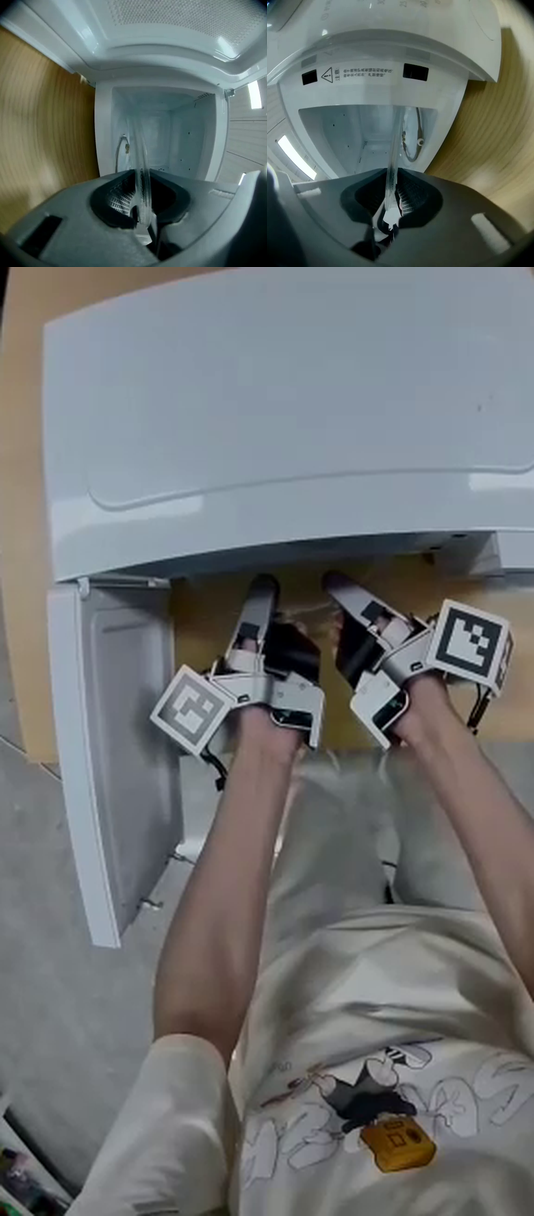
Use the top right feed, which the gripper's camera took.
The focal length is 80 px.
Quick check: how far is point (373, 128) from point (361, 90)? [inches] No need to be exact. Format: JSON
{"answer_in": 13}
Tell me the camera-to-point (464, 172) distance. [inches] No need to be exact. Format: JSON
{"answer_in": 3}
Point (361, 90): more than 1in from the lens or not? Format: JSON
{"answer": true}
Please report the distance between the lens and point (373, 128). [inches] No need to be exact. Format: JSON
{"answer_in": 15}
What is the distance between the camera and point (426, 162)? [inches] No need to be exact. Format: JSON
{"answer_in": 5}
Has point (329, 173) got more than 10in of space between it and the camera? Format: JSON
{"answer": false}
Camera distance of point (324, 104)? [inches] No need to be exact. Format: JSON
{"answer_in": 2}
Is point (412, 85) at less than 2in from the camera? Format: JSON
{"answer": false}
